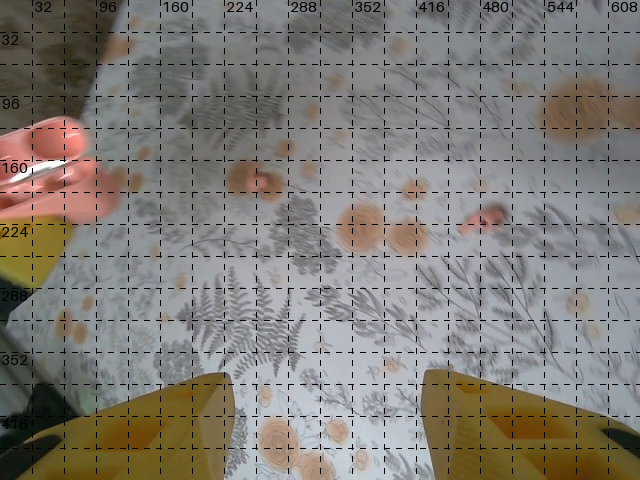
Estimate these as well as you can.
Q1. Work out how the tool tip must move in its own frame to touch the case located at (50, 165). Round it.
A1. left by 6 in, up by 1 in, forward by 5 in

